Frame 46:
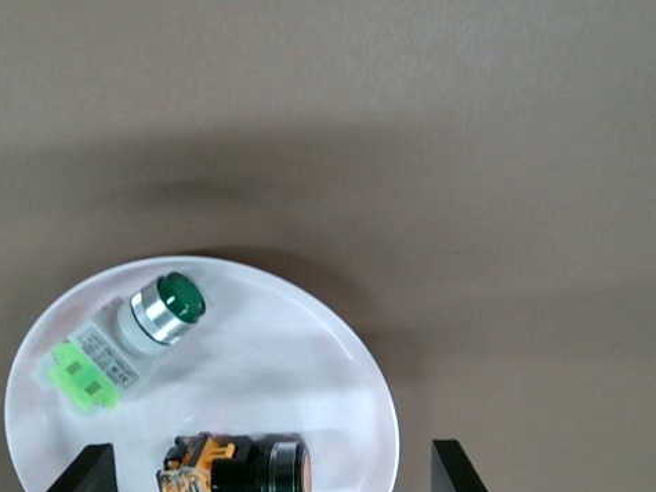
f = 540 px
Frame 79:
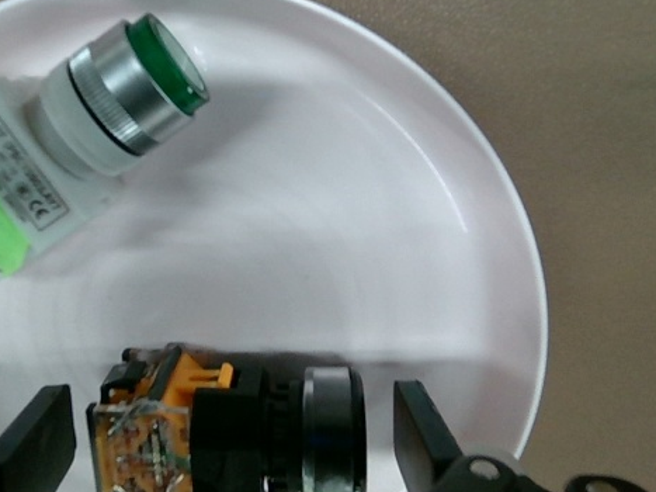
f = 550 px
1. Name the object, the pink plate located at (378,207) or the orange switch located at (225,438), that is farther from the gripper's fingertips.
The pink plate
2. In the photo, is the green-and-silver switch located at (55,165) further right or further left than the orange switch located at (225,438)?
Left
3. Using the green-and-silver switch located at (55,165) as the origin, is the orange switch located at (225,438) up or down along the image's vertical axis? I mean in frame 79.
Down
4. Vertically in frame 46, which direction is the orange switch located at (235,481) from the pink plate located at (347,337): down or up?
Down
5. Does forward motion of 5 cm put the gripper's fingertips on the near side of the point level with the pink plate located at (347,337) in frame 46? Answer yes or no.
Yes
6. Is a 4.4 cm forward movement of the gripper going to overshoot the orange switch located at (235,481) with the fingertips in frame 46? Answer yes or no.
No
